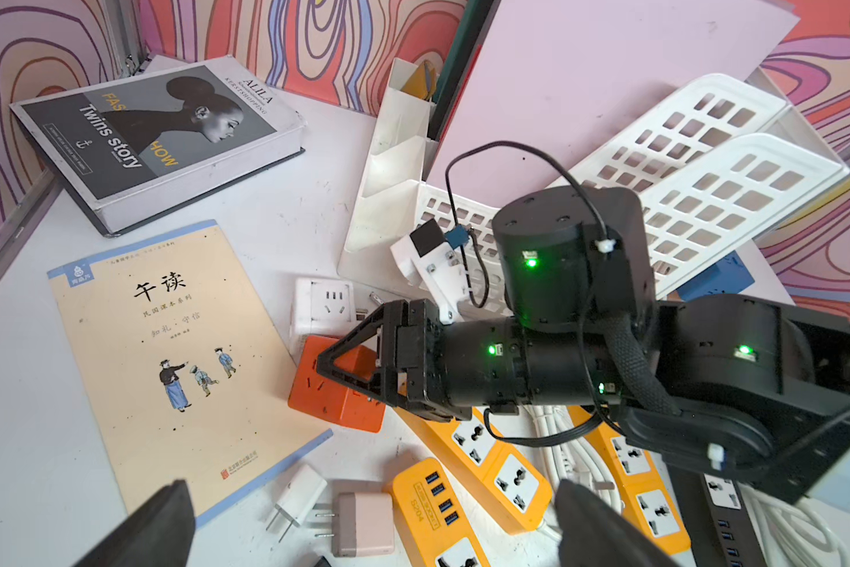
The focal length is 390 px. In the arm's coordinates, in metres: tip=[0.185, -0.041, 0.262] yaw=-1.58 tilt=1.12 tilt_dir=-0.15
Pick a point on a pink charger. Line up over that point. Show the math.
Pink charger: pixel (363, 523)
Spot straight below the gripper: (280, 564)
Offset right in the picture ≈ 0.059 m
Offset up in the picture ≈ 0.024 m
Picture right, in the arm's axes = (cos(yaw), sin(yaw)) = (cos(-1.58), sin(-1.58)) = (-0.009, -1.000)
Picture up, in the arm's axes = (-sin(yaw), cos(yaw)) = (1.000, -0.009)
Move = offset right · picture right + offset up · picture up = 0.059 · (-0.009, -1.000) + 0.024 · (1.000, -0.009) = (0.023, -0.059) m
Target = tip + move = (0.185, -0.041) + (0.023, -0.059) = (0.208, -0.100) m
Distance to move = √(0.023² + (-0.059)²) = 0.063 m
Lined up before the move (within 0.02 m)? 0.063 ≥ 0.02, so no
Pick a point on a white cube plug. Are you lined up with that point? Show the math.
White cube plug: pixel (325, 308)
Spot straight below the gripper: (280, 564)
Offset right in the picture ≈ 0.013 m
Offset up in the picture ≈ 0.182 m
Picture right, in the arm's axes = (cos(yaw), sin(yaw)) = (cos(-1.58), sin(-1.58)) = (-0.009, -1.000)
Picture up, in the arm's axes = (-sin(yaw), cos(yaw)) = (1.000, -0.009)
Move = offset right · picture right + offset up · picture up = 0.013 · (-0.009, -1.000) + 0.182 · (1.000, -0.009) = (0.182, -0.015) m
Target = tip + move = (0.185, -0.041) + (0.182, -0.015) = (0.367, -0.056) m
Distance to move = √(0.182² + (-0.015)²) = 0.183 m
Lined up (within 0.02 m)? 0.183 ≥ 0.02, so no
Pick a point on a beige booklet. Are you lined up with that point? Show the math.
Beige booklet: pixel (173, 362)
Spot straight below the gripper: (280, 564)
Offset right in the picture ≈ -0.113 m
Offset up in the picture ≈ 0.141 m
Picture right, in the arm's axes = (cos(yaw), sin(yaw)) = (cos(-1.58), sin(-1.58)) = (-0.009, -1.000)
Picture up, in the arm's axes = (-sin(yaw), cos(yaw)) = (1.000, -0.009)
Move = offset right · picture right + offset up · picture up = -0.113 · (-0.009, -1.000) + 0.141 · (1.000, -0.009) = (0.142, 0.112) m
Target = tip + move = (0.185, -0.041) + (0.142, 0.112) = (0.327, 0.071) m
Distance to move = √(0.142² + 0.112²) = 0.181 m
Lined up (within 0.02 m)? 0.181 ≥ 0.02, so no
